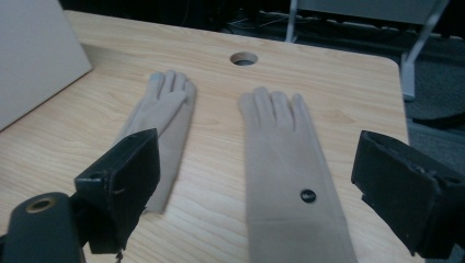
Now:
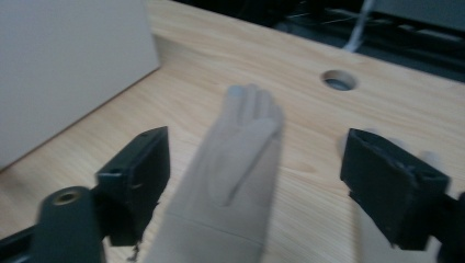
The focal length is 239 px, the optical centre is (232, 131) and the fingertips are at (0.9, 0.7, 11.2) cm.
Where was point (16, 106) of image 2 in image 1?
out of view
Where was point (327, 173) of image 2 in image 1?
[229, 123]
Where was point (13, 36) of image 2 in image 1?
out of view
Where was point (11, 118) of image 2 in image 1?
out of view
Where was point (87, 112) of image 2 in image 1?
[25, 112]
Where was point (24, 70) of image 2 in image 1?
out of view
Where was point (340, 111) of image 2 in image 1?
[242, 80]
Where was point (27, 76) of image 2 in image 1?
out of view
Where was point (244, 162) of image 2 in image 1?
[162, 125]
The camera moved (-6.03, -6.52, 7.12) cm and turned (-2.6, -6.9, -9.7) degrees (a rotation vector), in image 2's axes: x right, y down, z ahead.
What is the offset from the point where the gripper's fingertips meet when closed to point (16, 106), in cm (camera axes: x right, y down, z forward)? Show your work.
In image 1: out of view, so can't triangulate
Depth by eye: about 23.0 cm
Right of the camera = (x - centre x) * depth / focal length = (16 - 232) * 23.0 / 239 = -20.8 cm
Down from the camera = (y - centre y) * depth / focal length = (106 - 131) * 23.0 / 239 = -2.4 cm
Offset = (right, down, depth) - fingertips = (-20.8, -2.4, 23.0) - (0.9, 0.7, 11.2) = (-21.7, -3.1, 11.8) cm
If I closed now, would that point be between the fingertips? no
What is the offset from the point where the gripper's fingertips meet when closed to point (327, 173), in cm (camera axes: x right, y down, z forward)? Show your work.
In image 1: (229, 123)
Lens distortion: small
Corrected for the turn = (229, 123) rotated by (2.6, 6.9, 9.7) degrees = (260, 114)
Parallax in x = 260 - 327 = -67 px
Pixels from centre = 260 - 232 = 28 px
Depth = (focal length * move right - pixels from centre * move ahead) / parallax = (239 * (-6.03) - 28 * 7.12) / (-67) = (-1441.17 - 199.36) / (-67) = -1640.53 / (-67) = 24.5 cm
Right of the camera = (x - centre x) * depth / focal length = (327 - 232) * 24.5 / 239 = 9.7 cm
Down from the camera = (y - centre y) * depth / focal length = (173 - 131) * 24.5 / 239 = 4.3 cm
Offset = (right, down, depth) - fingertips = (9.7, 4.3, 24.5) - (0.9, 0.7, 11.2) = (8.8, 3.6, 13.3) cm
If I closed now, would that point be between the fingertips? no
